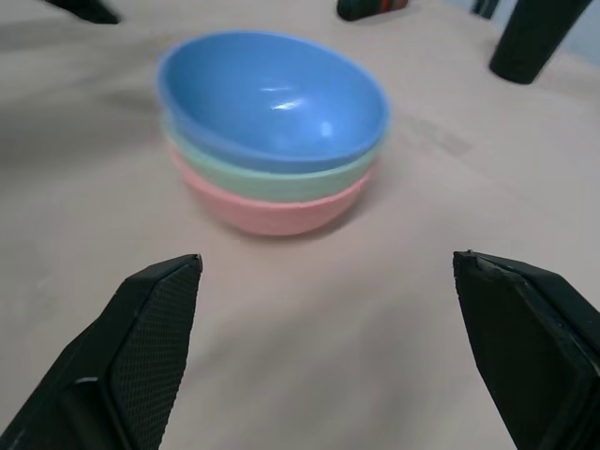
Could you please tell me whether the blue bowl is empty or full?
Empty

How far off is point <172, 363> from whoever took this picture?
around 80 millimeters

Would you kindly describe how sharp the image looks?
Slightly blurry and soft

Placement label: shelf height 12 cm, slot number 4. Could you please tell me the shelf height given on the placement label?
The shelf height on the label is 12 cm.

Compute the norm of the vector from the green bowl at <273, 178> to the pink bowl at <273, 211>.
around 23 millimeters

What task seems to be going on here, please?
Stacking or picking up bowls

